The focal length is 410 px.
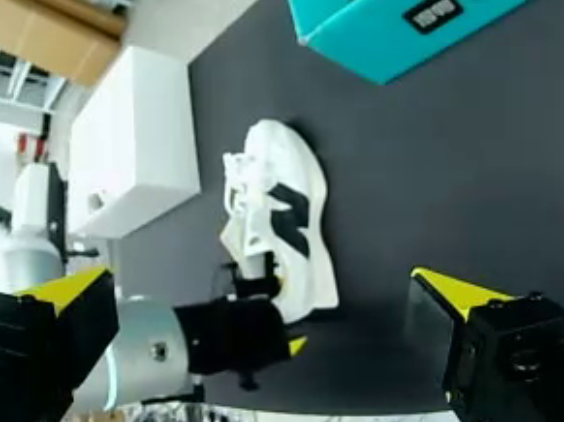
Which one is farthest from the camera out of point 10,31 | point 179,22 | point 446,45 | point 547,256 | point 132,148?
point 10,31

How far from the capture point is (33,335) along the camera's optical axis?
71 millimetres

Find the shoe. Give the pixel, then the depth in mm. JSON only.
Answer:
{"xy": [282, 208], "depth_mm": 504}

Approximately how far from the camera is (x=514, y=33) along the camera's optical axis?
37.4 centimetres

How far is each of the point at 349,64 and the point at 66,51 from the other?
11.941 ft

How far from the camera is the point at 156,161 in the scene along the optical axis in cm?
71.1

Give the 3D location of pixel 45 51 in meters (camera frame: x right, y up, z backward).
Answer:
(-2.205, 1.395, -3.137)

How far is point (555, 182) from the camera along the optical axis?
1.144 feet

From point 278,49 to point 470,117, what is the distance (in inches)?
14.06

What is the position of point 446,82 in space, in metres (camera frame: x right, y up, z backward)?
(0.195, 0.144, -0.437)

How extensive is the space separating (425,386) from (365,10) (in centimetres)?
41.9

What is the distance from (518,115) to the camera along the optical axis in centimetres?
37.6

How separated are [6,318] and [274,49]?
651 mm

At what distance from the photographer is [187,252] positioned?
2.578 feet

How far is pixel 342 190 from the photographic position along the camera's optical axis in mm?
539

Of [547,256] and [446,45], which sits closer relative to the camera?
[547,256]

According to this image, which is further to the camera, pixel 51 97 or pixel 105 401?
pixel 51 97

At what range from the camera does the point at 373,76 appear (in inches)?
18.69
